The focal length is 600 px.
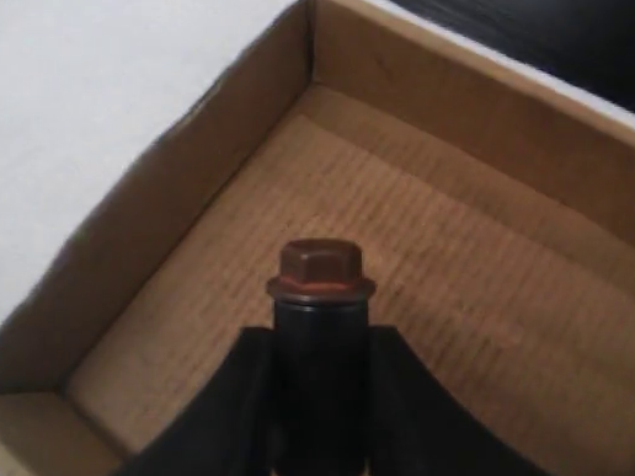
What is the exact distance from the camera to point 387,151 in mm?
208

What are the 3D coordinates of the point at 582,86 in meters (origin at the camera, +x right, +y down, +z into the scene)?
(0.098, -0.056, 0.222)

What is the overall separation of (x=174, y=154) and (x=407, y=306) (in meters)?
0.09

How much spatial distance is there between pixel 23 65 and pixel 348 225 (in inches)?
5.42

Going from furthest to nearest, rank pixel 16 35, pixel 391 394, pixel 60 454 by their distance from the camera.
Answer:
pixel 16 35 → pixel 60 454 → pixel 391 394

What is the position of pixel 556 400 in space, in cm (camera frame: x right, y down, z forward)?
(6.9, 4.7, 17.8)

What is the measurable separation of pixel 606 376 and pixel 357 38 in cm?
12.7

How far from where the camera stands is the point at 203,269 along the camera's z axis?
0.19 meters

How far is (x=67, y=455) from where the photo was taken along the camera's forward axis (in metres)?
0.15

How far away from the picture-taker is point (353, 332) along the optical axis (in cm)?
10.7

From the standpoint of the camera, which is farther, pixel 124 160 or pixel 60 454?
pixel 124 160

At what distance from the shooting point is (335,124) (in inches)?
8.35

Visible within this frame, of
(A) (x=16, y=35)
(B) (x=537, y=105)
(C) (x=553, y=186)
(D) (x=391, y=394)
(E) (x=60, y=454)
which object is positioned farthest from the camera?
(A) (x=16, y=35)

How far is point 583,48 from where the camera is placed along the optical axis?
8.96 inches

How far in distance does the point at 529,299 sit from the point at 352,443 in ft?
0.33

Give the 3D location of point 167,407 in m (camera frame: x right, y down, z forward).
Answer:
(-0.043, 0.049, 0.179)

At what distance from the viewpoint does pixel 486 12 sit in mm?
235

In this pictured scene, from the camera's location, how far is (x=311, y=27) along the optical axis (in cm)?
19.5

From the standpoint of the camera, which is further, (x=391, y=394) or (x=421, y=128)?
(x=421, y=128)

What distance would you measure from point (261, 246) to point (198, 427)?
0.12 metres

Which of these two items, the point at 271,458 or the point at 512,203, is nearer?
the point at 271,458

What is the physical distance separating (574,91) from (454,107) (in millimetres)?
59

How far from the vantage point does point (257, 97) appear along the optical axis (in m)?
0.19
